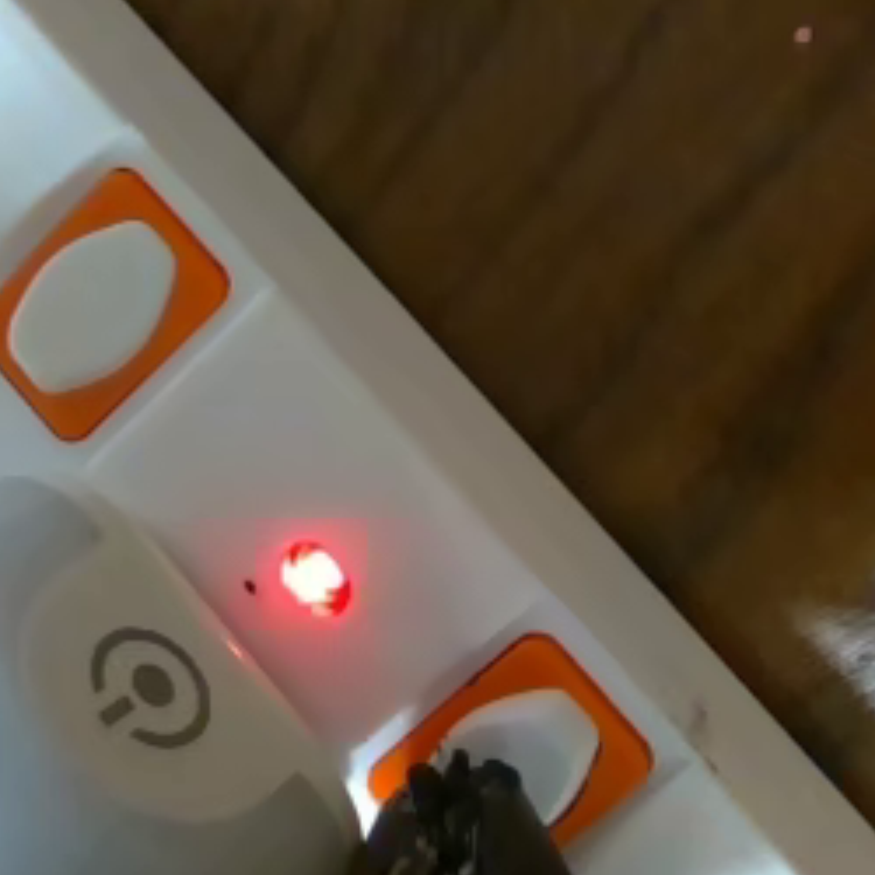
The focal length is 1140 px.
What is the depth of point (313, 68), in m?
0.11
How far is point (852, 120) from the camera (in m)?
0.09
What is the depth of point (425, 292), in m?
0.11
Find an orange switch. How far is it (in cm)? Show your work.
Pixel: (117, 288)
Edges: (18, 387), (179, 226)
Span in pixels = sqrt((179 - 18)^2 + (387 - 226)^2) = 228 px
Real span: about 2.1 cm
Depth = focal length * real span / span in pixels = 1140 * 2.1 / 228 = 10.5 cm
